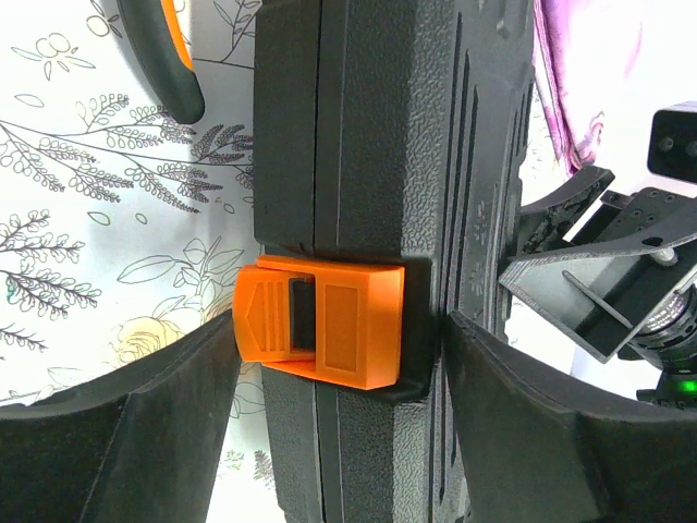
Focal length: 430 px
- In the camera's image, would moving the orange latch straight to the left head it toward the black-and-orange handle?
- yes
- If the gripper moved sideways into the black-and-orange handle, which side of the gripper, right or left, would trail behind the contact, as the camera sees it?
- right
